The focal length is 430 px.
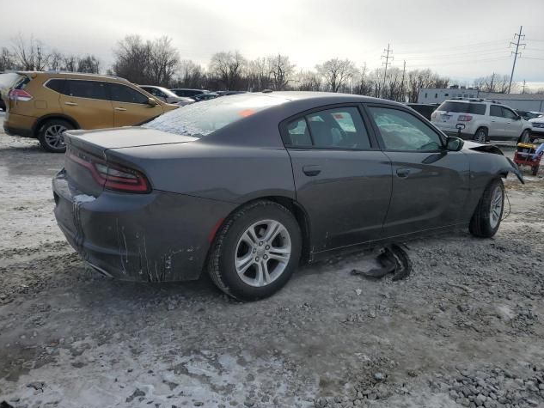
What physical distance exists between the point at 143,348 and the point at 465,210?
11.7 ft

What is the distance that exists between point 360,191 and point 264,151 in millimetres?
955

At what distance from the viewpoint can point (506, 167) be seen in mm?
4962

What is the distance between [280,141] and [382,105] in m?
1.30

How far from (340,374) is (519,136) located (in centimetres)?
1782

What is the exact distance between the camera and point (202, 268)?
292cm

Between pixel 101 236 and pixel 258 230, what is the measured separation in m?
1.06

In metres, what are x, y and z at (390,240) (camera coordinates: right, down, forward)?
(1.09, 0.34, 3.99)

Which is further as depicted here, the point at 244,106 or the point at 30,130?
the point at 30,130

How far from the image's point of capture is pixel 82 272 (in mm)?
3524

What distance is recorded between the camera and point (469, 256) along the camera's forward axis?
4.35 m

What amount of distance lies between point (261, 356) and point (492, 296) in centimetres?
207

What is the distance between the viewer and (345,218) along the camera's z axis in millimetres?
3527

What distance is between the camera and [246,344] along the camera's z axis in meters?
2.68

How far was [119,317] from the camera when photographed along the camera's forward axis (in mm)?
2908

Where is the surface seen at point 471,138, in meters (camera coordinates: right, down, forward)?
(7.23, -2.37, 15.70)

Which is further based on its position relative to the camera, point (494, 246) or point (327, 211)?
point (494, 246)

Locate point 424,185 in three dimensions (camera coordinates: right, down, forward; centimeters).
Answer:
(143, -17, 405)

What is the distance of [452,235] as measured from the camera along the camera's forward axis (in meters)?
5.00

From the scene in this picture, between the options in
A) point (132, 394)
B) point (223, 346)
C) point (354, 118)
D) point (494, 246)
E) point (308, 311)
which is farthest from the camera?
point (494, 246)

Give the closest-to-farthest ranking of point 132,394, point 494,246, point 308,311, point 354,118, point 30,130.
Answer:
point 132,394, point 308,311, point 354,118, point 494,246, point 30,130

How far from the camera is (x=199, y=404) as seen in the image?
2.15m

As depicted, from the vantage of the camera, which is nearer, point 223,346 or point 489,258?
point 223,346
